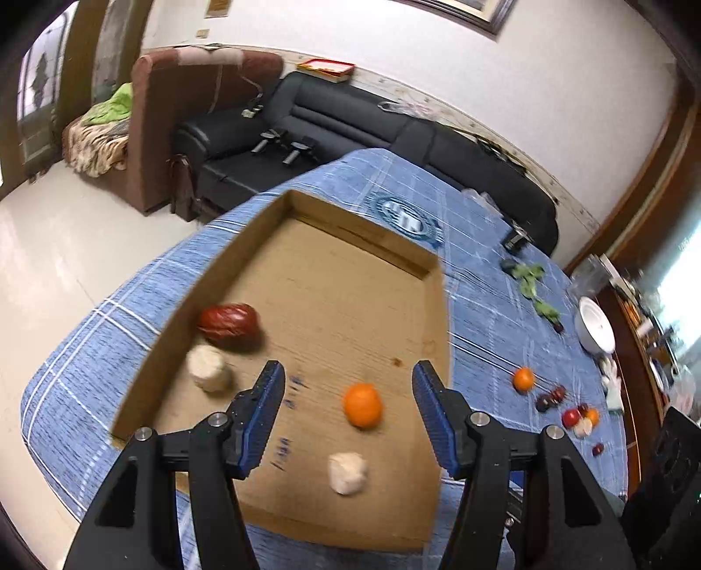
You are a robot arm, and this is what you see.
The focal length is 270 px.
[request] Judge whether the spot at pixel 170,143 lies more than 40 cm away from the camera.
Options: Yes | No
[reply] Yes
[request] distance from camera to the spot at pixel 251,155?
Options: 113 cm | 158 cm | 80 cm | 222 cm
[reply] 113 cm
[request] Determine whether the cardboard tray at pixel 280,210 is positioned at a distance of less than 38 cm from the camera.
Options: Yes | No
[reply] Yes
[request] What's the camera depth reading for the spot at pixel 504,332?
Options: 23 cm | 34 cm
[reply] 34 cm
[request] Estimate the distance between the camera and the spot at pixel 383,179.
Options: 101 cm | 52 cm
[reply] 52 cm
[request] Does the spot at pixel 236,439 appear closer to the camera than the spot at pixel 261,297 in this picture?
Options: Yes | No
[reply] Yes
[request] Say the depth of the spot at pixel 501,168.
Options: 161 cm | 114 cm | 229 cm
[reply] 114 cm
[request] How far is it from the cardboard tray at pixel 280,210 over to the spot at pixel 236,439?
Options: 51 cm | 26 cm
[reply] 26 cm
